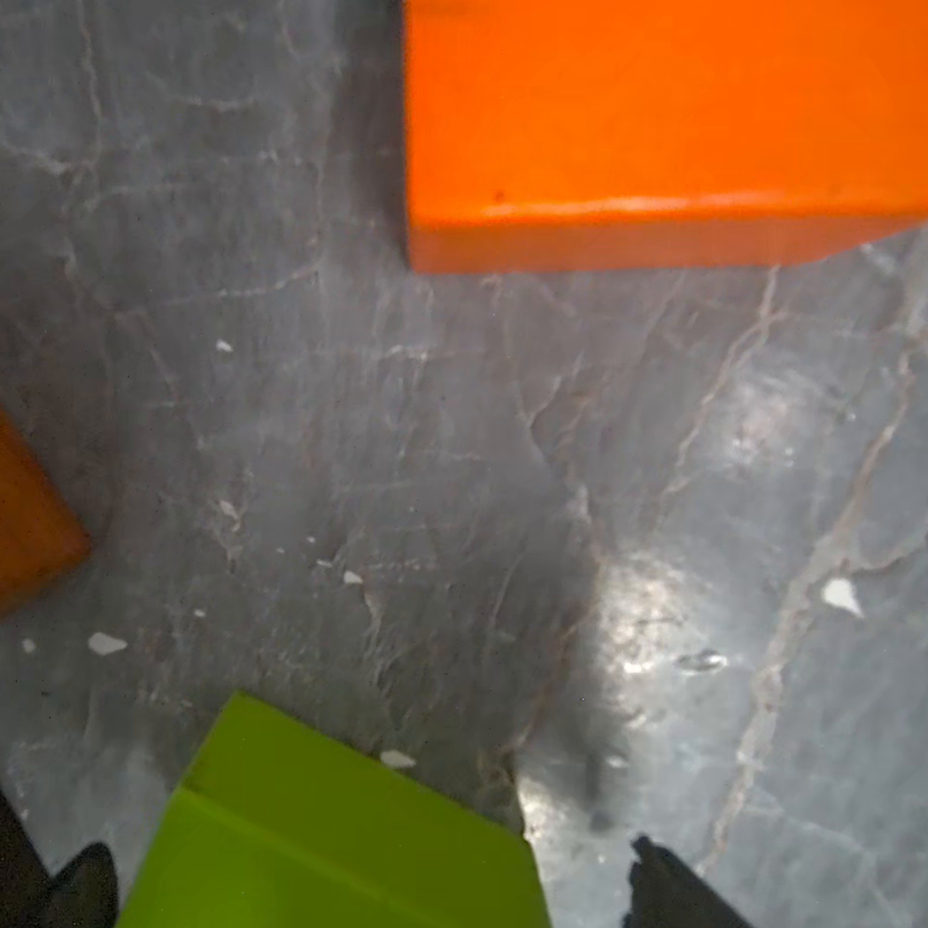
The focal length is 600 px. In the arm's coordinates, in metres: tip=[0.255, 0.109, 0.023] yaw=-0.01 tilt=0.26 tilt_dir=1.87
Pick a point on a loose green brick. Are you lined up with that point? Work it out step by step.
Loose green brick: pixel (330, 909)
Going straight down, the gripper lands at: (389, 872)
Offset right in the image ≈ -0.007 m
Offset up in the image ≈ 0.003 m
Image right, in the arm's axes = (cos(yaw), sin(yaw)) = (cos(-0.01), sin(-0.01)) = (1.000, -0.010)
Image up, in the arm's axes = (-sin(yaw), cos(yaw)) = (0.010, 1.000)
Move = offset right × image right + offset up × image up = -0.007 × (1.000, -0.010) + 0.003 × (0.010, 1.000) = (-0.007, 0.003) m
New position = tip + move = (0.255, 0.109) + (-0.007, 0.003) = (0.248, 0.112) m
Length of the move = √((-0.007)² + 0.003²) = 0.008 m
Lined up (within 0.02 m)? 0.008 < 0.02, so yes
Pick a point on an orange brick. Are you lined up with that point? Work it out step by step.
Orange brick: pixel (697, 130)
Going straight down, the gripper lands at: (389, 872)
Offset right in the image ≈ 0.033 m
Offset up in the image ≈ 0.095 m
Image right, in the arm's axes = (cos(yaw), sin(yaw)) = (cos(-0.01), sin(-0.01)) = (1.000, -0.010)
Image up, in the arm's axes = (-sin(yaw), cos(yaw)) = (0.010, 1.000)
Move = offset right × image right + offset up × image up = 0.033 × (1.000, -0.010) + 0.095 × (0.010, 1.000) = (0.034, 0.095) m
New position = tip + move = (0.255, 0.109) + (0.034, 0.095) = (0.289, 0.204) m
Length of the move = √(0.034² + 0.095²) = 0.101 m
Lined up (within 0.02 m)? 0.101 ≥ 0.02, so no
